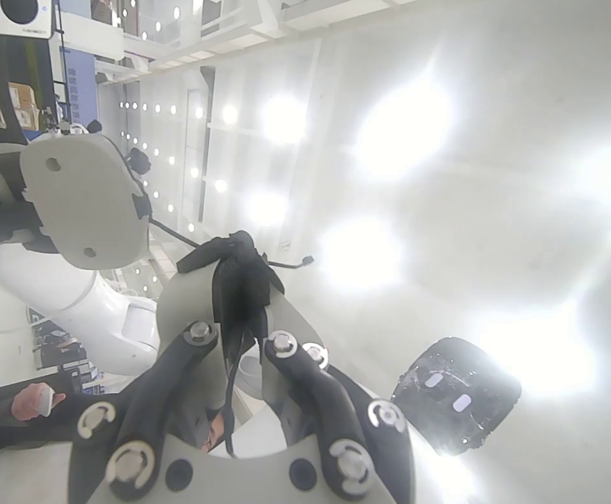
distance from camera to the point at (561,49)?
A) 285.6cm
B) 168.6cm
A
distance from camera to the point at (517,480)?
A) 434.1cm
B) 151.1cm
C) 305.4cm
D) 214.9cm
C
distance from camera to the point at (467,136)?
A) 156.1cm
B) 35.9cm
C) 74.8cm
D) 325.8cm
D
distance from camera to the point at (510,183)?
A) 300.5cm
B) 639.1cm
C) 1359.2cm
A
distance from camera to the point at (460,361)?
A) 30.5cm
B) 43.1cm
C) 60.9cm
C
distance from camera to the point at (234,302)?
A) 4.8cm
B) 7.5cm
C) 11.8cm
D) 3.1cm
C
